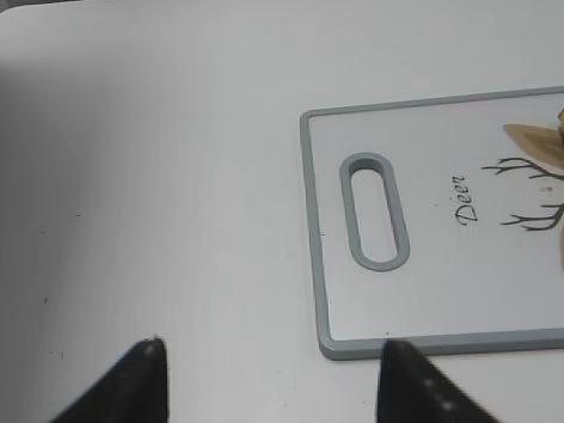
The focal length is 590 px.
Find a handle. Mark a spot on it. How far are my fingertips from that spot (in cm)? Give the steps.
Where the fingertips would meet: at (272, 387), depth ≈ 12.0 cm
Handle: at (362, 161), depth ≈ 45.0 cm
Ahead = object depth − fingertip depth = 45.0 − 12.0 = 33.0 cm
Right of the fingertips ≈ 7.5 cm
Down from the fingertips ≈ -8.4 cm
Distance = √(ahead² + right² + down²) = √(33.0² + 7.5² + (-8.4)²) = 34.9 cm
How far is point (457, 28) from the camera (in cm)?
55.4
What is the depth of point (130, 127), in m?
0.505
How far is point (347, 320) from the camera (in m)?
0.365
